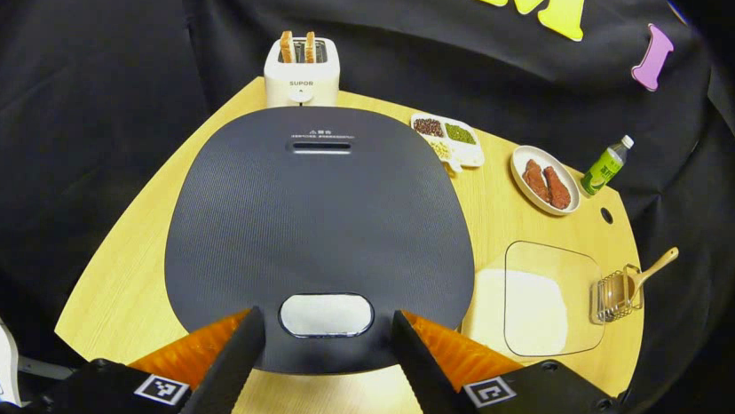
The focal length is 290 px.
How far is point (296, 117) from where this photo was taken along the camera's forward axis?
0.227 m

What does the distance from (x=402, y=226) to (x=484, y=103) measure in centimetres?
62.3

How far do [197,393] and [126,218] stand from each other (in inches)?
14.79

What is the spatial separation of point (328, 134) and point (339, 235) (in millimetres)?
99

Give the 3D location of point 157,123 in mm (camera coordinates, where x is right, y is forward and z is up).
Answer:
(-554, 573, 259)

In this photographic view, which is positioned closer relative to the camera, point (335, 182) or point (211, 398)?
point (211, 398)

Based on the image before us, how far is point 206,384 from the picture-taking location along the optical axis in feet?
0.226

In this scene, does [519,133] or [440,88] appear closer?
[440,88]

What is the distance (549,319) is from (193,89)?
985 mm

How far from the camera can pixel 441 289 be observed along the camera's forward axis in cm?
16.8

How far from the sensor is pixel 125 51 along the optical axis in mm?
359

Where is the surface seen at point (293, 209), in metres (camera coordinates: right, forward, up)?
(-0.048, 0.179, -0.002)

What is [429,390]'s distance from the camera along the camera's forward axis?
8.9 cm

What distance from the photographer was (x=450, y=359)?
0.331 feet

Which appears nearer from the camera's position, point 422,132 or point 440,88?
point 422,132

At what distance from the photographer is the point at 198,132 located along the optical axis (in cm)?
42.1

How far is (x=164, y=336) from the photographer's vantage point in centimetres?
22.4
